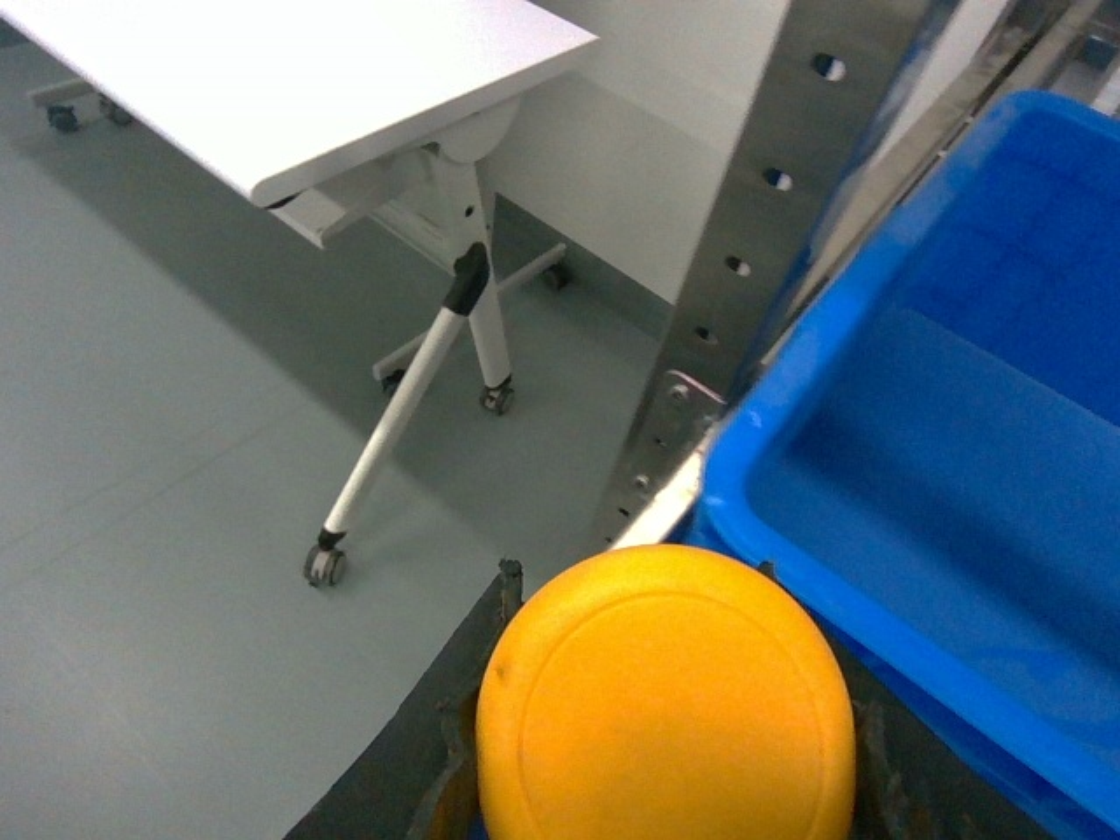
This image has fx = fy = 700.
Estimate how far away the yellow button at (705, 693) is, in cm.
6.9
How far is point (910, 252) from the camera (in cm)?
31.6
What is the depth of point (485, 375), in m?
1.240
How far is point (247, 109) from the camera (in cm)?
63.3
